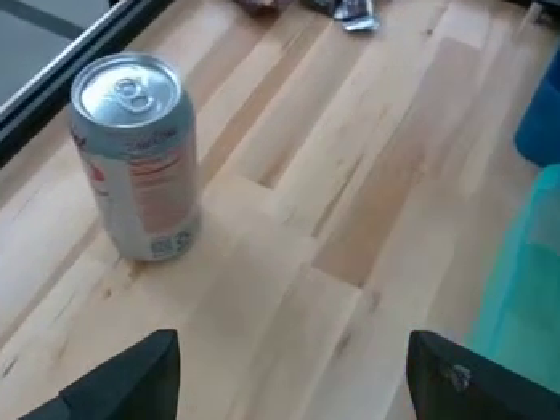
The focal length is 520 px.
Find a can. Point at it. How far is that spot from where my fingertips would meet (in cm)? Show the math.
Where the fingertips would meet: pixel (300, 358), depth: about 11.0 cm
Can: pixel (132, 113), depth: about 25.3 cm
Forward = object depth - fingertip depth = 25.3 - 11.0 = 14.3 cm
Right of the fingertips: about -6.8 cm
Down from the fingertips: about -9.4 cm
Total distance = sqrt(forward^2 + right^2 + down^2) = sqrt(14.3^2 + (-6.8)^2 + (-9.4)^2) = 18.4 cm
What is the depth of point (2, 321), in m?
0.325
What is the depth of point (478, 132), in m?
0.424
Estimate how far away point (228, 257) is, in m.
0.356
